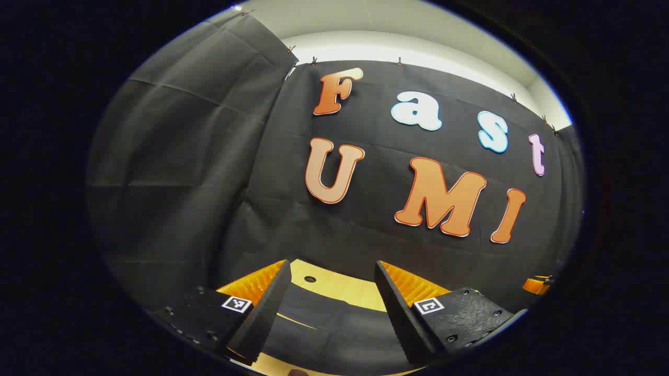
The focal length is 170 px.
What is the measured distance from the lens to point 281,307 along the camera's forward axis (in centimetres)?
41.6

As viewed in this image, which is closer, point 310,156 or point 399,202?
point 399,202

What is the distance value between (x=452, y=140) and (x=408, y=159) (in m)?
0.237

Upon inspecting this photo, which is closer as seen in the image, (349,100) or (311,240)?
(349,100)

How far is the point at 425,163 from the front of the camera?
2.031 feet

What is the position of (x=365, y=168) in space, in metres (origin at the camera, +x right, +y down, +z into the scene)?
(0.140, -0.116, 0.731)

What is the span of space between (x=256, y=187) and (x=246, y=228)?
0.285m

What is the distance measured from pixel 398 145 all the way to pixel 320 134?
405 millimetres

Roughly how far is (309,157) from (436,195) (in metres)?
0.639

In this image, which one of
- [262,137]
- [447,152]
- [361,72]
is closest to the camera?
[447,152]

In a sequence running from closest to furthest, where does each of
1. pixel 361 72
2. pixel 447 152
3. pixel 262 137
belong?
1. pixel 447 152
2. pixel 361 72
3. pixel 262 137

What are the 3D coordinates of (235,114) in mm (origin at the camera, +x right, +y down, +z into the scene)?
(-519, -461, 686)

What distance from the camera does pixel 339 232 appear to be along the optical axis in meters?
0.807

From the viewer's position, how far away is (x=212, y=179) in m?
0.662

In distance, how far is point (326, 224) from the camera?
0.835 m

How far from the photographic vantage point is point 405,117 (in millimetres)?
641

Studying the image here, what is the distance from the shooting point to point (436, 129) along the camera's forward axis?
1.938 ft

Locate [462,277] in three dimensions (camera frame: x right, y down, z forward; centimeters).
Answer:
(68.9, 52.8, 58.2)

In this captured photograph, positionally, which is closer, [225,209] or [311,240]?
[225,209]

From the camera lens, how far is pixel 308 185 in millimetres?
845

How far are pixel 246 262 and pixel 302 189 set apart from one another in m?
0.634

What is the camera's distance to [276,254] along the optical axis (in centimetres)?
91.2

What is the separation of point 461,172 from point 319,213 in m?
0.719
